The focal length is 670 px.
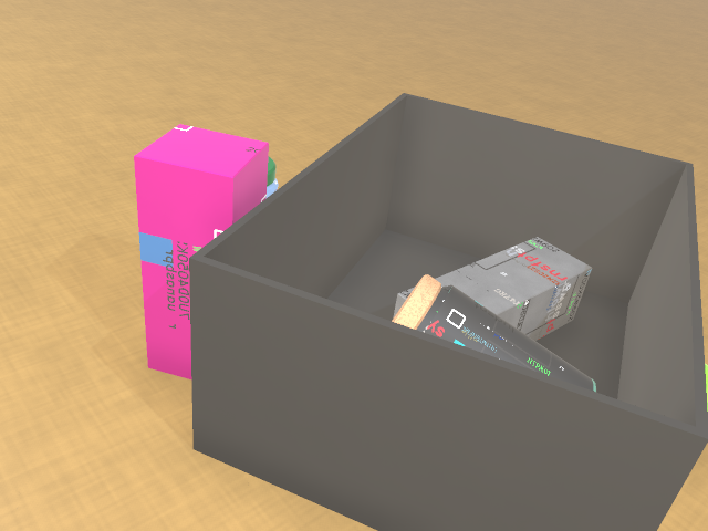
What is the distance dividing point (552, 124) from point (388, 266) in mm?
633

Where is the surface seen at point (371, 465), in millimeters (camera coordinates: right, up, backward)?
(11, -129, -430)

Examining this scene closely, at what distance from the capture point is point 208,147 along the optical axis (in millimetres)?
485

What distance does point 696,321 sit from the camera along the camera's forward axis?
0.413 m

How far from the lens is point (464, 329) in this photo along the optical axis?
1.442ft

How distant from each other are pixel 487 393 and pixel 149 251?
0.902 feet

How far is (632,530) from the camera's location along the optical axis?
371mm

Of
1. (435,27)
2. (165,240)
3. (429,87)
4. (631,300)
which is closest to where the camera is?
(165,240)

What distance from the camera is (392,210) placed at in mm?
794

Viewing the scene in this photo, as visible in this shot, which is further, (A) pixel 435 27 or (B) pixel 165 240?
(A) pixel 435 27

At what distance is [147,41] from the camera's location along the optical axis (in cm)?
136.3

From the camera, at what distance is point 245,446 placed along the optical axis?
0.472 metres

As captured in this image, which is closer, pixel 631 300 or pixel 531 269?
pixel 531 269

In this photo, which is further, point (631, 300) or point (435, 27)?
point (435, 27)

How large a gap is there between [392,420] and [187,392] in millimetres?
215

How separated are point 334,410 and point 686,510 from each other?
29.2 centimetres

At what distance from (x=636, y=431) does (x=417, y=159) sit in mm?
464

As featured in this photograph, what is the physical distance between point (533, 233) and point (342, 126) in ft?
1.494

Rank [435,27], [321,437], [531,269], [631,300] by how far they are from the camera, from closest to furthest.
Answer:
[321,437], [531,269], [631,300], [435,27]

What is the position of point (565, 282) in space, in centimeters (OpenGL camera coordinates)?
(20.1, -1.6, -63.3)

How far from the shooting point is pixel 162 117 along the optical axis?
1.032 metres

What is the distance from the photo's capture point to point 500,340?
0.443 metres

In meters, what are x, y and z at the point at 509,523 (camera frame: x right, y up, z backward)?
(0.095, -0.157, -0.406)
